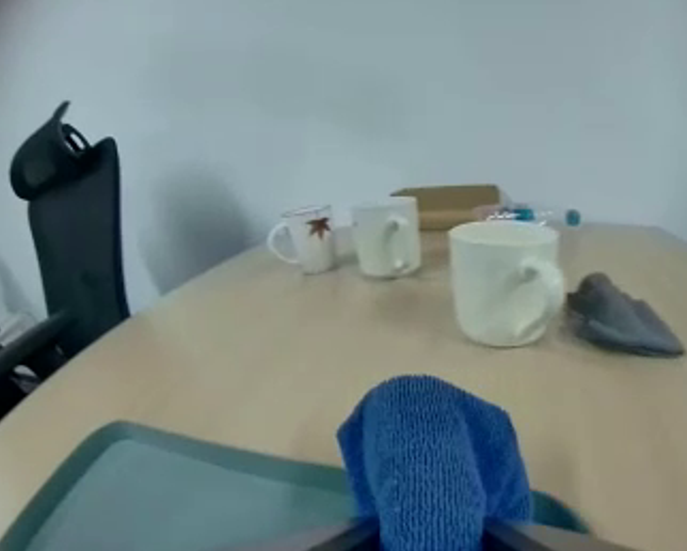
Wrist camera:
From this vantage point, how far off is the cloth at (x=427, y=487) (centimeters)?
8 centimeters

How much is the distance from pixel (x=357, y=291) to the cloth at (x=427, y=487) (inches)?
13 inches

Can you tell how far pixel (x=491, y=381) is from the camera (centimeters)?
20 centimeters

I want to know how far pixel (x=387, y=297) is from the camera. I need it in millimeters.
372 millimeters

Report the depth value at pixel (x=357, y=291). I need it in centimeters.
41 centimeters

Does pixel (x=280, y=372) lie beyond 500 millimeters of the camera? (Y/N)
N

